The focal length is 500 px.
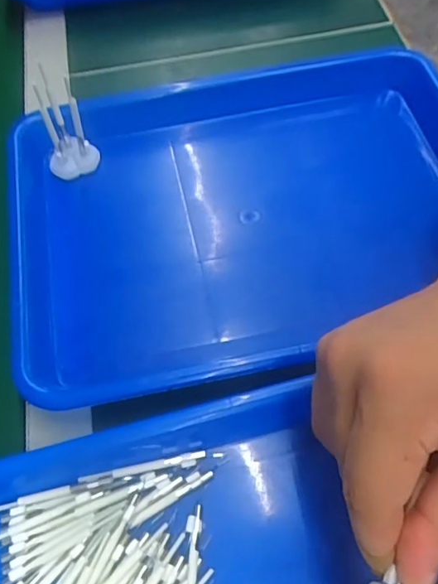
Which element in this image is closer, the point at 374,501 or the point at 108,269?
the point at 374,501

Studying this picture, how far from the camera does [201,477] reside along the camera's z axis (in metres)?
0.27

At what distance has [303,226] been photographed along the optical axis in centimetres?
36.9

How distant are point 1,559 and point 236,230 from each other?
0.25 metres

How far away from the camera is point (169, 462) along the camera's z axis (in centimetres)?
27.5

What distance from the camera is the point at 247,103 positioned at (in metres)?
0.42

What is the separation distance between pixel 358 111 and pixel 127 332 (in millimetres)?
263

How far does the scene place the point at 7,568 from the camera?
0.24 metres

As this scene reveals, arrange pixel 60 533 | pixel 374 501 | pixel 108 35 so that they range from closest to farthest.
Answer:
1. pixel 374 501
2. pixel 60 533
3. pixel 108 35

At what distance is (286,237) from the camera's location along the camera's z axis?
1.193 ft

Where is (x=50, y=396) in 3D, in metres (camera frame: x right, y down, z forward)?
(-0.095, 0.059, 0.275)

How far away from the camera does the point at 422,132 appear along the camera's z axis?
1.394ft

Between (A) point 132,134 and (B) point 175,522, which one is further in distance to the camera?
(A) point 132,134

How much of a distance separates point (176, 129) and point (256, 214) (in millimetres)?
106

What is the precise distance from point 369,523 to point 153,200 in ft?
0.92

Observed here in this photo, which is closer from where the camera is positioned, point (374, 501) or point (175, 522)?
point (374, 501)

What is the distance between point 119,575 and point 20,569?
0.05 m

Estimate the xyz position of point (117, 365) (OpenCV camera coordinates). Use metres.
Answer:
(-0.065, 0.047, 0.318)

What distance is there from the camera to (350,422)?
0.621 feet

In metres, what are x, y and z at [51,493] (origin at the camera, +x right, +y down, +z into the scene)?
(-0.091, 0.110, 0.264)

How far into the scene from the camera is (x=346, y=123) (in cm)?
43.0

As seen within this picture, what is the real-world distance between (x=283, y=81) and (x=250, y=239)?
0.14 m

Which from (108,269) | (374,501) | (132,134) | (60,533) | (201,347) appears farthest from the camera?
(132,134)
